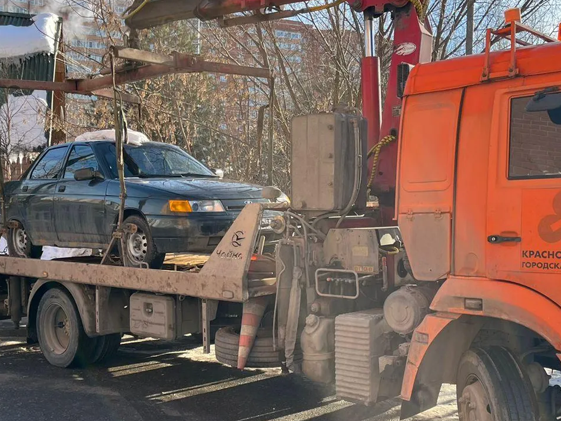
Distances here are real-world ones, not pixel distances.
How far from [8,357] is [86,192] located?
2.18 metres

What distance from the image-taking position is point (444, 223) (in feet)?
13.9

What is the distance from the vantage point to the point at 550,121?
3.82m

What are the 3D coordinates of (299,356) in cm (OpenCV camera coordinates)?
(15, 112, 535)

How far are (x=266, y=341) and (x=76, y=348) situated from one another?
2.70 meters

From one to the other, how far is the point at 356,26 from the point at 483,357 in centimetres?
777

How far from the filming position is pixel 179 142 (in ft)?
52.1

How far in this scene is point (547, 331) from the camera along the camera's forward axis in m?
3.67

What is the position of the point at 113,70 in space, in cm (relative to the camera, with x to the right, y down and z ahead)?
(-156, -131, 658)

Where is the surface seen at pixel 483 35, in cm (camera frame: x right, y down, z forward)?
(322, -279, 1091)

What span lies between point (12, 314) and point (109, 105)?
756cm

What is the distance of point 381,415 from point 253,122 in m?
9.15

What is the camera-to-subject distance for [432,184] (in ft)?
14.2

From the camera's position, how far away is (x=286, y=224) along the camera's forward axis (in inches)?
212

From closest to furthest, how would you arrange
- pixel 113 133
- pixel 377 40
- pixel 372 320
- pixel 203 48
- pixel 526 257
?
1. pixel 526 257
2. pixel 372 320
3. pixel 113 133
4. pixel 377 40
5. pixel 203 48

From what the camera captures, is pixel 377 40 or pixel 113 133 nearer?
pixel 113 133

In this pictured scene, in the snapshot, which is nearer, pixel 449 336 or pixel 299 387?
pixel 449 336

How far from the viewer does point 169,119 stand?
15001 mm

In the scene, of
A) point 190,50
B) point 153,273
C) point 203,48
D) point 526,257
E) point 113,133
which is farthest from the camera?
point 190,50

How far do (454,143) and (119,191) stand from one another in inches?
158

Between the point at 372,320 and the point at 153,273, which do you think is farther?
the point at 153,273

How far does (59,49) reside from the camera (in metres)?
16.8

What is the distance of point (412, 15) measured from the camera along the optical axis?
566cm
